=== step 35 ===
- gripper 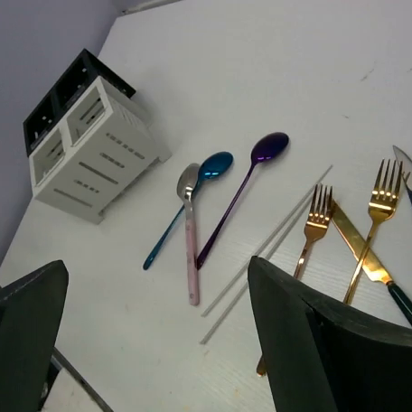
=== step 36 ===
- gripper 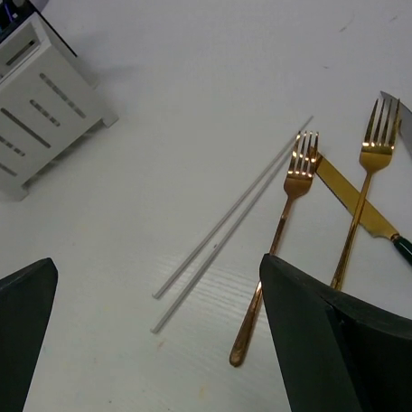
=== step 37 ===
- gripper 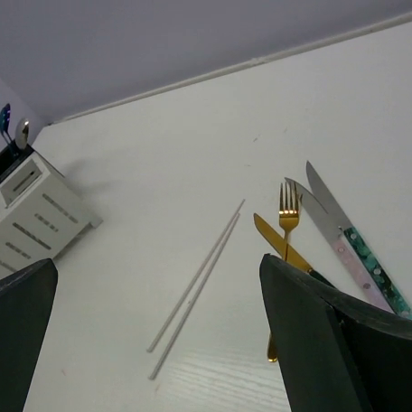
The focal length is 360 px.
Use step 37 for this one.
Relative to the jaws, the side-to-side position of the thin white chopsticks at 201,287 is 1.7 inches to the right.
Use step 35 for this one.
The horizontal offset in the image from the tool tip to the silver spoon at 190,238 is 1.4 inches to the right.
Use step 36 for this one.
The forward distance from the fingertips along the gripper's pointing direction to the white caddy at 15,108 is 11.3 inches.
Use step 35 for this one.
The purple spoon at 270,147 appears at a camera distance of 17.4 inches.
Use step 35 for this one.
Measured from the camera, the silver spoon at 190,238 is 18.9 inches away.
